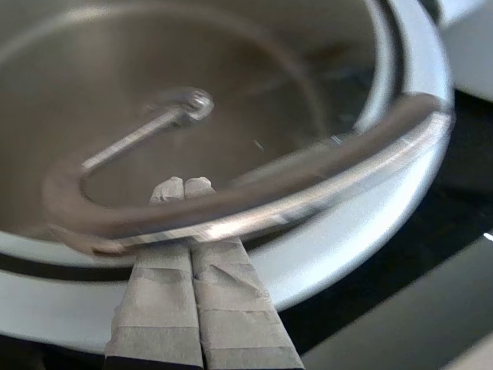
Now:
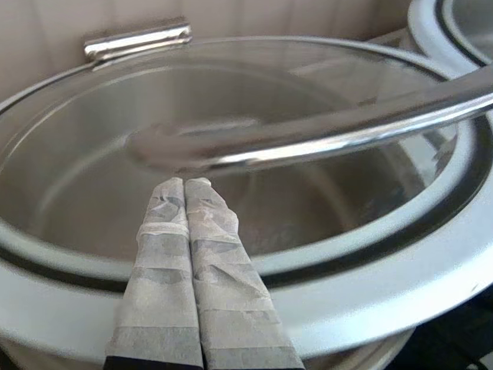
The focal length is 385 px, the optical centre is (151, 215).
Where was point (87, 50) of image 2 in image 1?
out of view
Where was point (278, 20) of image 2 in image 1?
out of view
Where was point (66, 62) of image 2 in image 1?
out of view
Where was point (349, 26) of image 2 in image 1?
out of view
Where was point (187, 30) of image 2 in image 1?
out of view
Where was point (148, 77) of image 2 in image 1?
out of view
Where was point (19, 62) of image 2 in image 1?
out of view
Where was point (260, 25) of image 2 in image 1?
out of view
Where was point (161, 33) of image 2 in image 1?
out of view
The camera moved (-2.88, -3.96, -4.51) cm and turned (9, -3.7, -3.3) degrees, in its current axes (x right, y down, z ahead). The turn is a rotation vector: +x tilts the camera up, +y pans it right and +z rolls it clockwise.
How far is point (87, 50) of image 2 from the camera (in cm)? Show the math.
Match in image 1: out of view, so can't triangulate
Depth by eye ≈ 39.6 cm
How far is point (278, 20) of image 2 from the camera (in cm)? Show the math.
Match in image 1: out of view, so can't triangulate
Depth by eye ≈ 47.5 cm
